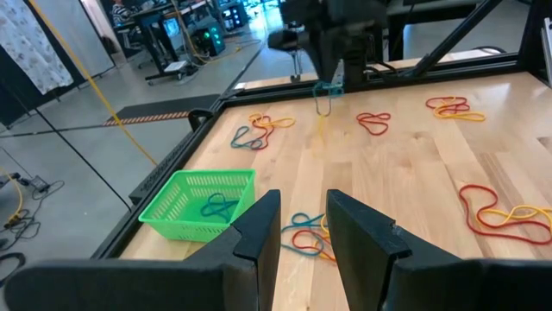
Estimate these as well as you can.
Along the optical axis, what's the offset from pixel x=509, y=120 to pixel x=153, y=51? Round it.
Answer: 3.6 m
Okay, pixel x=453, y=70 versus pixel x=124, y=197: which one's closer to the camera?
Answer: pixel x=453, y=70
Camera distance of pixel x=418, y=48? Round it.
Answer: 2.4 m
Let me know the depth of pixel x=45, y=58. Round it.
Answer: 4.5 m
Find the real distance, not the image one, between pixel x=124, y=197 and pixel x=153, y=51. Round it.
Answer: 2.9 m
